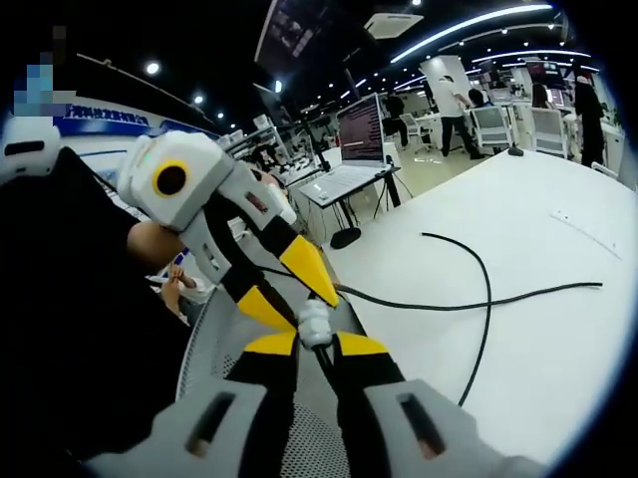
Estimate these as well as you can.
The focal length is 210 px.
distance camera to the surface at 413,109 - 4.5 m
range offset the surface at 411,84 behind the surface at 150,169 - 4.2 m
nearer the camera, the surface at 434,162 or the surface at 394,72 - The surface at 434,162
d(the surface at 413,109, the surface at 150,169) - 6.3 m
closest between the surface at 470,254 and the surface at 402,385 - The surface at 402,385
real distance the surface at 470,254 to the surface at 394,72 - 6.3 m
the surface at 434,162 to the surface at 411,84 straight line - 3.3 m
